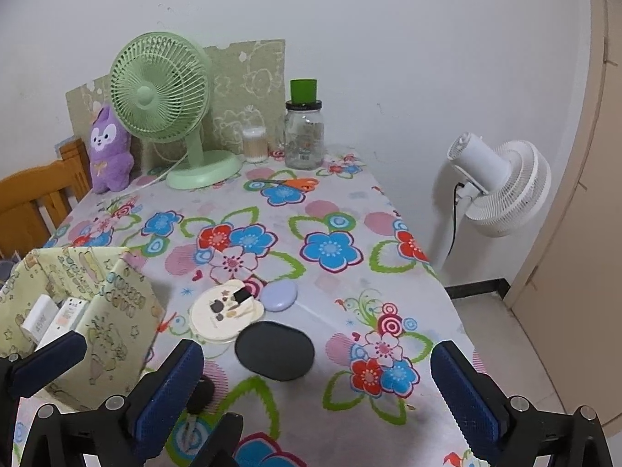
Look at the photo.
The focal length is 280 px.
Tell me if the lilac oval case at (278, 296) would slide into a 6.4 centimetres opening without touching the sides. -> yes
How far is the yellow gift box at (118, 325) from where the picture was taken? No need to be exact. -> 20 centimetres
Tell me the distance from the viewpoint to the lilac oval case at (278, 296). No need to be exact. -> 30 centimetres
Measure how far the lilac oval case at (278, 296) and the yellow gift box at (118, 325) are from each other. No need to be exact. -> 17 centimetres
